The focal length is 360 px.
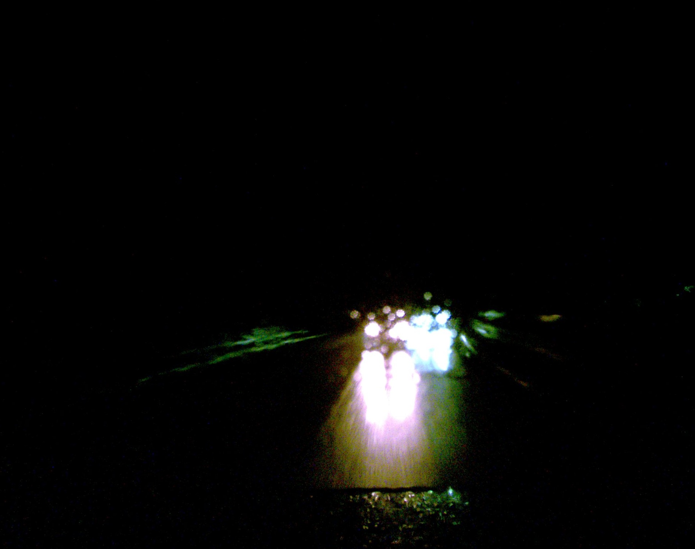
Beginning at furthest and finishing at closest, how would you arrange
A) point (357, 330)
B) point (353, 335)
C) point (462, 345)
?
point (357, 330) > point (353, 335) > point (462, 345)

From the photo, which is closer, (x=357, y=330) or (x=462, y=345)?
(x=462, y=345)

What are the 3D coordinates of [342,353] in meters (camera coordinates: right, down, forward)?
(-0.18, 2.83, 12.61)

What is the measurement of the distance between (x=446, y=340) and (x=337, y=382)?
398 inches

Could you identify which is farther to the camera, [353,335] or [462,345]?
[353,335]

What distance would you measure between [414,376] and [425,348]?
592 centimetres

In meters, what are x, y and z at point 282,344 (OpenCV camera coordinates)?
(-2.97, 3.19, 16.16)

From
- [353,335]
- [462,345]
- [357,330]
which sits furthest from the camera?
[357,330]

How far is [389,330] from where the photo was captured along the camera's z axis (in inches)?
599

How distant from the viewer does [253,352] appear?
13615 millimetres

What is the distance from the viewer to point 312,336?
20303 millimetres

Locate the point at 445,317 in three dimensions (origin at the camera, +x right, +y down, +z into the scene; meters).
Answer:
(7.89, 3.37, 28.13)

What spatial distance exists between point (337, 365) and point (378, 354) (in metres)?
3.15

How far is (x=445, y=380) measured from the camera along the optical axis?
8.09 m

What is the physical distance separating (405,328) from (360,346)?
2154mm

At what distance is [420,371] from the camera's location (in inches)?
365

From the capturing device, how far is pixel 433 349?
13.8 meters

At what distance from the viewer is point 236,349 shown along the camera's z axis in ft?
47.6

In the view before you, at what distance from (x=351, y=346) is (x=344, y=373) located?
6566mm

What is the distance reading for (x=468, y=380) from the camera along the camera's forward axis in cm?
791

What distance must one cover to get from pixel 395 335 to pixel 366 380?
6.73 meters

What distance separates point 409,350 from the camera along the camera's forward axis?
13.7 m
